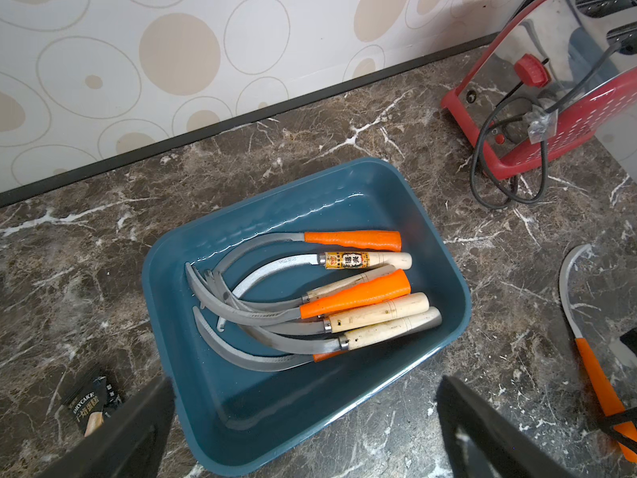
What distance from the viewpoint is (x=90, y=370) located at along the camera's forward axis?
29.7cm

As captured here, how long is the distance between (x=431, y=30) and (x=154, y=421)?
2.357ft

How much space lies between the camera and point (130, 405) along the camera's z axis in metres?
0.074

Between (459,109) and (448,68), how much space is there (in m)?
0.149

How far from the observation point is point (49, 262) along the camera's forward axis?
1.094 ft

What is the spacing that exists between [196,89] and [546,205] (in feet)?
2.063

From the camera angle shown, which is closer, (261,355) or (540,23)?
(261,355)

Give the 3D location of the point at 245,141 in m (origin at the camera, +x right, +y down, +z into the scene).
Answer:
(-0.122, -0.152, 0.440)

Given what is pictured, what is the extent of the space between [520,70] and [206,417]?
1.869 ft

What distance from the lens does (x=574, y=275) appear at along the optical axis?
1.539 ft

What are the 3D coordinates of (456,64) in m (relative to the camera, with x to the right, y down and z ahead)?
(0.293, -0.351, 0.586)

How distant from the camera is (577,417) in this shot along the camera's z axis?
1.298 feet

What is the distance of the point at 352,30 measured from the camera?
0.462 meters

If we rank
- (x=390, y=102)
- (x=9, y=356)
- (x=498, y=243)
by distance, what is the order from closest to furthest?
(x=9, y=356)
(x=498, y=243)
(x=390, y=102)

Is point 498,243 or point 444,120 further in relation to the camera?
point 444,120

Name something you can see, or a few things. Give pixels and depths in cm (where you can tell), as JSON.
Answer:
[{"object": "black cord", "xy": [544, 170]}, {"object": "red dotted toaster", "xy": [572, 99], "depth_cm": 35.0}, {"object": "small dark packet", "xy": [91, 409], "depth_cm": 28.0}, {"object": "dark teal storage box", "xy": [461, 289], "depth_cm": 34.4}]

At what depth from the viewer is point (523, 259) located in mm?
461

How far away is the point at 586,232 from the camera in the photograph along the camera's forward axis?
1.648 ft
